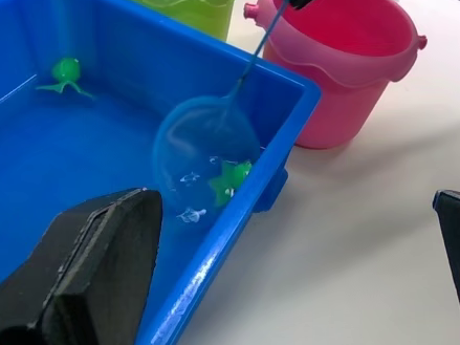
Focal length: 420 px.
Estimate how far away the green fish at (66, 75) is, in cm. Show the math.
Actual span: about 2.0 cm
Edges: (65, 86), (69, 58)
Span in pixels = sqrt((69 - 65)^2 + (86 - 58)^2) = 28 px
Depth = focal length * actual span / span in pixels = 420 * 2.0 / 28 = 30.0 cm
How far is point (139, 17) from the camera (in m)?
0.258
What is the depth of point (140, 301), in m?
0.081
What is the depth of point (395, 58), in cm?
26.9
